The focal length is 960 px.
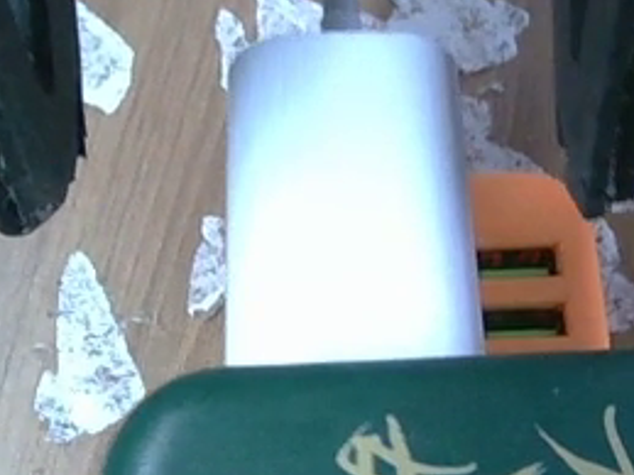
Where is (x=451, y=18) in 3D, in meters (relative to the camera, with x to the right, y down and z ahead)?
(0.028, -0.045, 0.198)

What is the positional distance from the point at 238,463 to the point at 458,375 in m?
0.02

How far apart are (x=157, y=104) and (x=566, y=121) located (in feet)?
0.35

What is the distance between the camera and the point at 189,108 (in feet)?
0.62

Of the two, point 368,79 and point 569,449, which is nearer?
point 569,449

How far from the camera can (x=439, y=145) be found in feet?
0.33

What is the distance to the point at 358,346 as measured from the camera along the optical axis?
0.09 m

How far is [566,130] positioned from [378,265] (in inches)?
1.03

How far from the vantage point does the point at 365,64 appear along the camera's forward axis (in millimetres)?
104

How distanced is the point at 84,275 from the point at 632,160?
113mm

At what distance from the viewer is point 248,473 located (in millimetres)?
69

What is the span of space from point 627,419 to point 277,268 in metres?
0.04

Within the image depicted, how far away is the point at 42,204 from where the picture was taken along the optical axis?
0.10 m

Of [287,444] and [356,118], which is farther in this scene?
[356,118]

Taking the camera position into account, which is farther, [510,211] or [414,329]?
[510,211]

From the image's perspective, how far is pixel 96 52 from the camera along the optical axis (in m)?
0.20

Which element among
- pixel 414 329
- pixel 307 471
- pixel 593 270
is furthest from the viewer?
pixel 593 270

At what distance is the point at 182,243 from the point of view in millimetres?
178

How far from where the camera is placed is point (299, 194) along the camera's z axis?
0.320ft

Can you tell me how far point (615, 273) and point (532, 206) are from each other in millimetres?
39

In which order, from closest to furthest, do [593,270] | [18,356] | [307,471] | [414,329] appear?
[307,471]
[414,329]
[593,270]
[18,356]

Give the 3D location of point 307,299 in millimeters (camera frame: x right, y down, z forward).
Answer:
(-1, 6, 92)

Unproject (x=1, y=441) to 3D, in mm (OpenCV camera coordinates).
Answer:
(-53, 35, 163)
